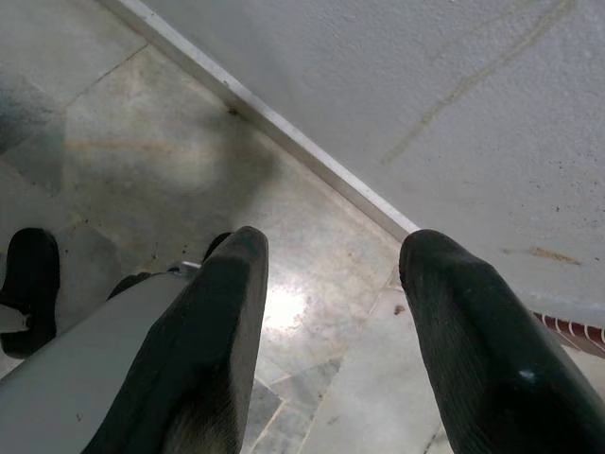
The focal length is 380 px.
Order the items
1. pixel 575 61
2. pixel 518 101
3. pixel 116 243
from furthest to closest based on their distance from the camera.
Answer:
pixel 116 243 → pixel 518 101 → pixel 575 61

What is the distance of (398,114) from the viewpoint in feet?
1.115

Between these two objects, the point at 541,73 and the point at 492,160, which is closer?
the point at 541,73

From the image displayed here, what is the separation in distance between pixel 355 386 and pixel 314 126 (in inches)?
17.50

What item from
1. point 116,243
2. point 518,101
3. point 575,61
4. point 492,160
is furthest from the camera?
point 116,243

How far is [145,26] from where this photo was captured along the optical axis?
577 mm

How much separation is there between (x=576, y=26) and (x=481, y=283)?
17.9cm

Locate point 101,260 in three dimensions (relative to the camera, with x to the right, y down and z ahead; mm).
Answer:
(-324, 61, 614)

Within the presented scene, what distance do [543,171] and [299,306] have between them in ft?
1.459

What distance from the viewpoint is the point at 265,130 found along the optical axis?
24.44 inches

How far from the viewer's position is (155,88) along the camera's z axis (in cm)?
62.9

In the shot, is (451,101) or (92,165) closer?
(451,101)

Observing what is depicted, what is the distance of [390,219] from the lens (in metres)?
0.595

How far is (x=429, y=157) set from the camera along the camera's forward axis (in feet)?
1.208

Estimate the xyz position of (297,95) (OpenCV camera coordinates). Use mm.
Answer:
(-7, -148, 447)

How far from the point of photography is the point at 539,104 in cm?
23.0

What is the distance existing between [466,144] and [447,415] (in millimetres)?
278

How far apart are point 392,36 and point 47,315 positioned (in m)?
0.616

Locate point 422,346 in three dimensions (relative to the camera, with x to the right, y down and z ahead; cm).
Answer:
(2.8, 2.9, 9.0)

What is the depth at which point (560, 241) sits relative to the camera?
34.2 centimetres

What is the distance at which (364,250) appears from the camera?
0.657m

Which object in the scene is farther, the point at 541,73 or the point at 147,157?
the point at 147,157

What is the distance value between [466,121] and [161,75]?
0.522 metres
